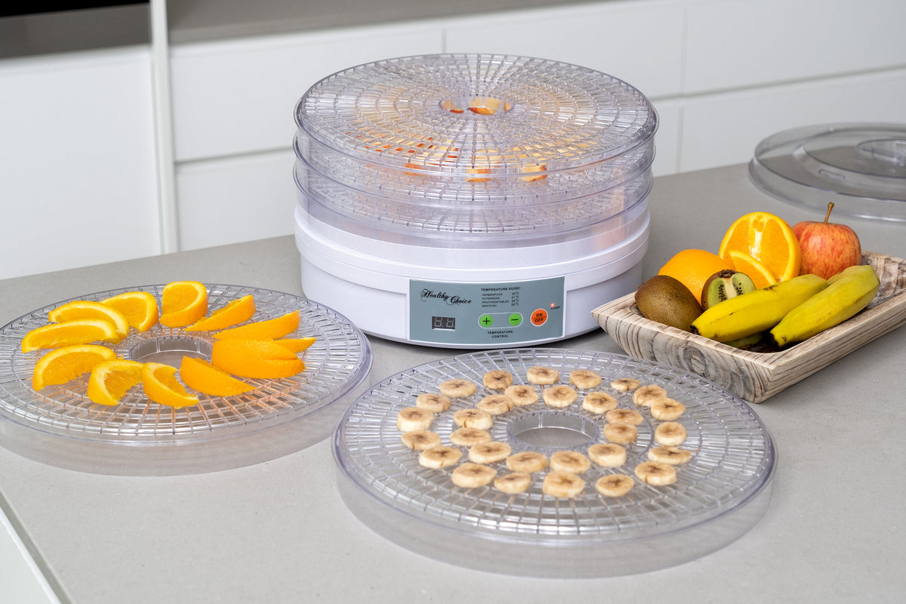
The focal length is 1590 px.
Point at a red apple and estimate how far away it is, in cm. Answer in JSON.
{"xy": [826, 246], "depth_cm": 151.2}
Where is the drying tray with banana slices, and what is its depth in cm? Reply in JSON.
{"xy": [540, 516], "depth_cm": 119.7}
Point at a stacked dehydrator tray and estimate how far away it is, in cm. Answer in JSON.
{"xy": [471, 195], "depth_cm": 141.6}
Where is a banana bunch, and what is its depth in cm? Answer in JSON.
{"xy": [791, 308], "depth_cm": 139.7}
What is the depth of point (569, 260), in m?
1.45
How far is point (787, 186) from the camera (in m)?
1.86
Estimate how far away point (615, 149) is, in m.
1.45
